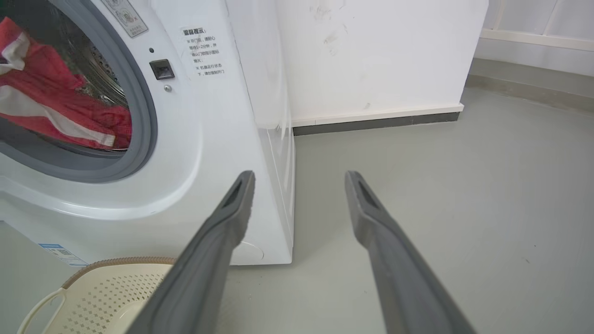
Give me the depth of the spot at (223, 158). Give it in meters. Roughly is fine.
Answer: The depth is 0.33m.
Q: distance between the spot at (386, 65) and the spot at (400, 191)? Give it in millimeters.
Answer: roughly 457mm
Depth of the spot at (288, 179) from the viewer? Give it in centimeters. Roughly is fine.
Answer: 61cm from the camera.
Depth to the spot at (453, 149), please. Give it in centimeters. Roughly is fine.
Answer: The spot at (453, 149) sits about 81cm away.
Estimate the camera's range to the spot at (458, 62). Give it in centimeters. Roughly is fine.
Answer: Around 79cm.
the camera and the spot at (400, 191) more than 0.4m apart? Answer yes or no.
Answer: Yes
